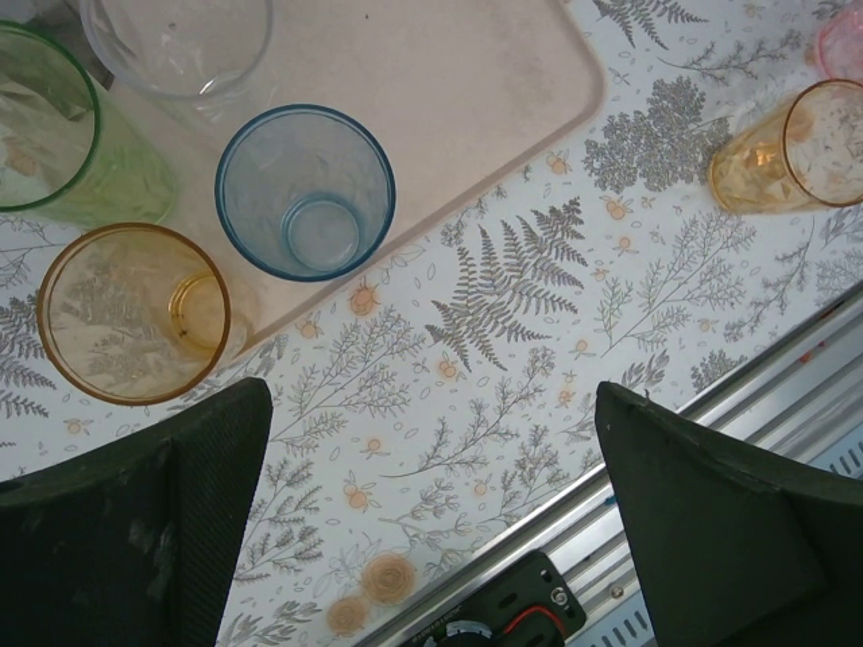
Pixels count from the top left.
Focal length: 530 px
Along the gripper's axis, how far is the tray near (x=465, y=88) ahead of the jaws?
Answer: approx. 31.0 cm
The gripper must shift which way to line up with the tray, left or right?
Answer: right
